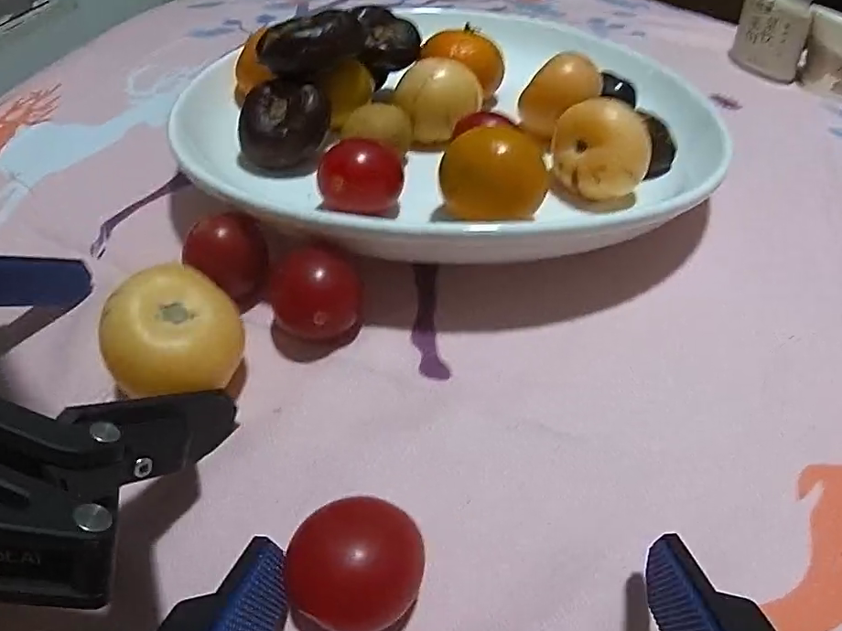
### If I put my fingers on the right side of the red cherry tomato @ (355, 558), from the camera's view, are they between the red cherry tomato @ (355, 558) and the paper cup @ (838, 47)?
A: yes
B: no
A

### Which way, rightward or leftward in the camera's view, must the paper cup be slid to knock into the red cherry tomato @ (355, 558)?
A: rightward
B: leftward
B

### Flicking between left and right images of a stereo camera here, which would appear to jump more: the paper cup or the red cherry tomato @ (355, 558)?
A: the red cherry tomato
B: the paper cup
A

